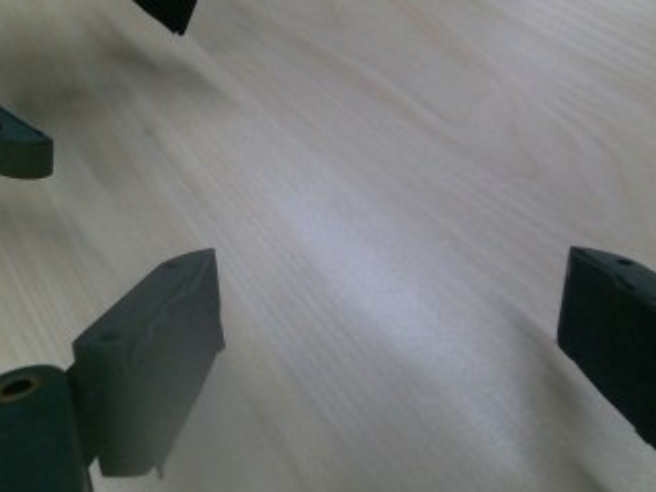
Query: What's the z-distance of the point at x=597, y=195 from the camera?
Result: The depth is 13.1 centimetres.
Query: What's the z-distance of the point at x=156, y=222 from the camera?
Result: The depth is 15.2 centimetres.
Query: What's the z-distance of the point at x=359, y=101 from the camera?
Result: The depth is 16.6 centimetres.
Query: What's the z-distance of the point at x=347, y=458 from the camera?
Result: The depth is 10.6 centimetres.
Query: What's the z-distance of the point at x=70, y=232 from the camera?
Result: The depth is 15.6 centimetres.
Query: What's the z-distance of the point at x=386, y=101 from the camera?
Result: The depth is 16.4 centimetres.
